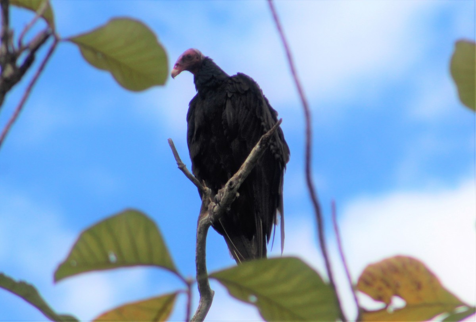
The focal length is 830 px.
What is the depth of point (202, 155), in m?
2.62
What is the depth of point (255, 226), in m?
2.55
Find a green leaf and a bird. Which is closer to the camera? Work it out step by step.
Green leaf: at (118, 246), depth ~ 114.0 cm
Bird: at (230, 147), depth ~ 257.8 cm
Compare the depths: 114.0 < 257.8
Closer: green leaf
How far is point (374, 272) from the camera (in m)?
1.15
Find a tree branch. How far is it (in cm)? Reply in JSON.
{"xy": [240, 174], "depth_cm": 196.3}
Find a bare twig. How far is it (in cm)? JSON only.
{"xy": [185, 168], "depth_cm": 191.5}
